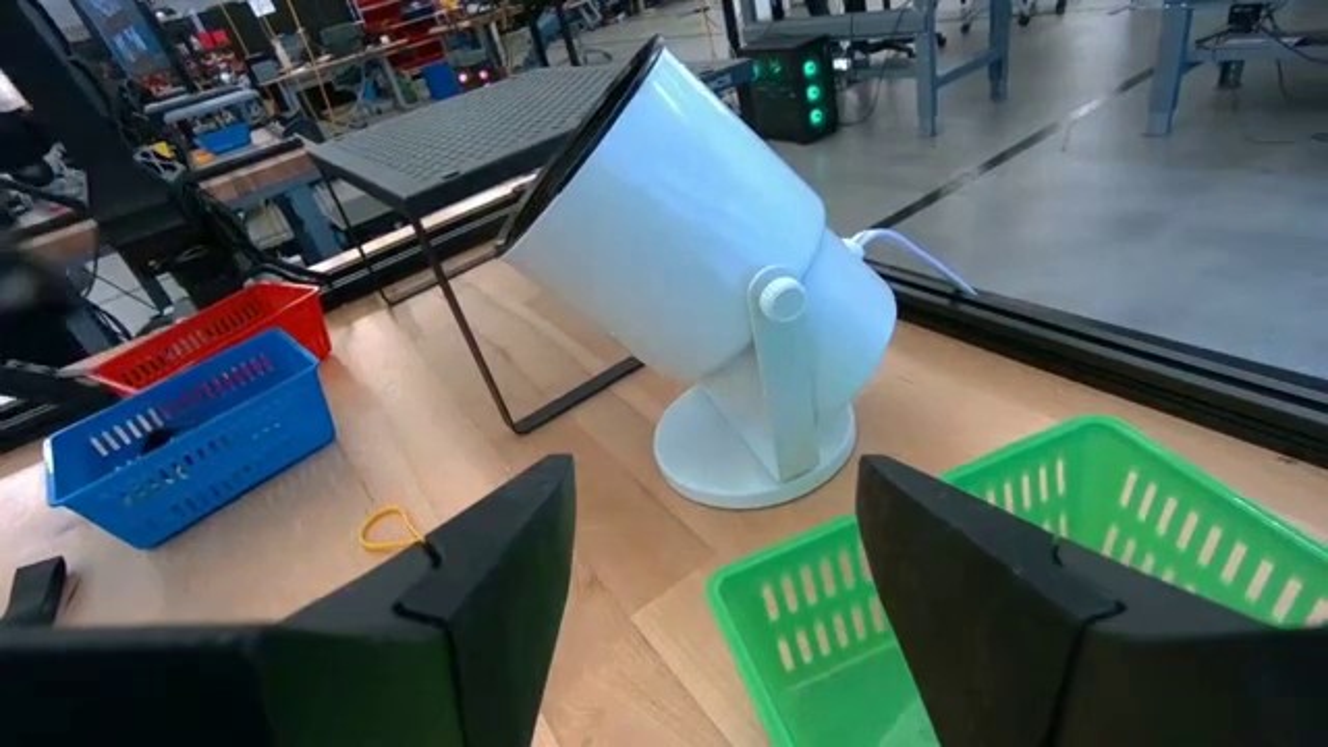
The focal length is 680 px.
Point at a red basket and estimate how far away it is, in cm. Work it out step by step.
Position in the image: (200, 333)
Edge pixels: (121, 352), (323, 314)
Apparent size = √((323 - 121)² + (352 - 314)²) = 206 px
Real size ≈ 16.1 cm
Distance from the camera = focal length · real size / apparent size = 680 · 16.1 / 206 = 53.1 cm
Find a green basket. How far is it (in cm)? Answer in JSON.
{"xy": [1086, 478], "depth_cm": 23.6}
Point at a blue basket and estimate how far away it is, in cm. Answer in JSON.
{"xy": [146, 480], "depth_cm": 38.0}
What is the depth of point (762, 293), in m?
0.241
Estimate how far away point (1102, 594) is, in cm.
6.3
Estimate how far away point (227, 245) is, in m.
0.615
